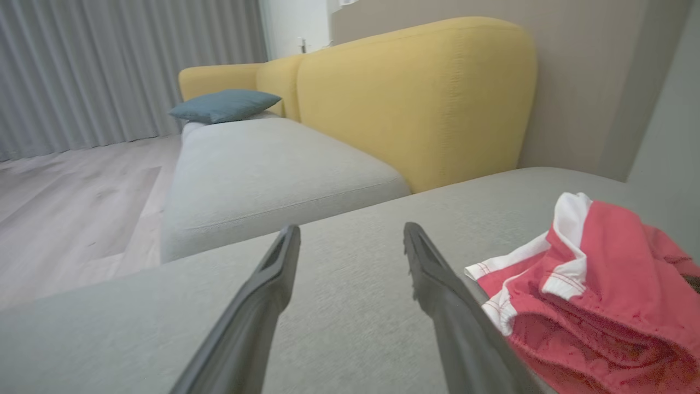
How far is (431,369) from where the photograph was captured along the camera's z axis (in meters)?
0.185

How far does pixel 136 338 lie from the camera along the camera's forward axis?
221mm

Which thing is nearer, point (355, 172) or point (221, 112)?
point (355, 172)

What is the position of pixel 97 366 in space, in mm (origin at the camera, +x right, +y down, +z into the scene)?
(-198, 124, 198)

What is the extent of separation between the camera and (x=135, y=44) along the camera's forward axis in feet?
8.572

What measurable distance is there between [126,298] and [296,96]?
56.72 inches

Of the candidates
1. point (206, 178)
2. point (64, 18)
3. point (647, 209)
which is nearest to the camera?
point (647, 209)

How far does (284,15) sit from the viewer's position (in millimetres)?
2287

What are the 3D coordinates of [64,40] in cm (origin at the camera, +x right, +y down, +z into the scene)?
(-271.6, -160.7, 233.8)

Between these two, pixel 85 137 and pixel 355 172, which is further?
pixel 85 137

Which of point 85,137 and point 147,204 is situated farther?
point 85,137

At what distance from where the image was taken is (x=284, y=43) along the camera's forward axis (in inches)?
96.93

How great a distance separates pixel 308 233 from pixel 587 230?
0.292m

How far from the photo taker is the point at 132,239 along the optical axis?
1071 mm

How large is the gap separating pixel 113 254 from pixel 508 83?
1.394 m

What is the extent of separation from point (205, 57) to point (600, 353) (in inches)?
148.14

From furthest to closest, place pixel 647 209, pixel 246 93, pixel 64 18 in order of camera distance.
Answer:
pixel 64 18 → pixel 246 93 → pixel 647 209

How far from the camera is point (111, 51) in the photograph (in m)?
2.541

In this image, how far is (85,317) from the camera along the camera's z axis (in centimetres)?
24.8

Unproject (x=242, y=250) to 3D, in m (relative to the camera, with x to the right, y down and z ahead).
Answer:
(-0.137, 0.053, 0.340)

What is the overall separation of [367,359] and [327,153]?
24.61 inches

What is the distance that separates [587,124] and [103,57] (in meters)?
3.816

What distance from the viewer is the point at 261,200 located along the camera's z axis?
1.759ft
